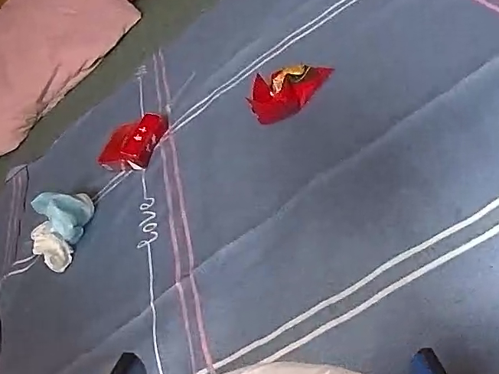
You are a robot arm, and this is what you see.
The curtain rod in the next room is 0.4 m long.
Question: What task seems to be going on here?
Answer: The gripper seems to be picking up or tidying small items left on a bed.

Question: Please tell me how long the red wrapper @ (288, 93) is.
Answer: Around 0.064 m, longest side.

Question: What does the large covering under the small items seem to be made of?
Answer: It seems to be made of woven fabric.

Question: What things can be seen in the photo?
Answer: A pink pillow, red packets or wrappers, and crumpled light blue and white items are on a striped bedspread.

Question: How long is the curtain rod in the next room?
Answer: 0.4 m

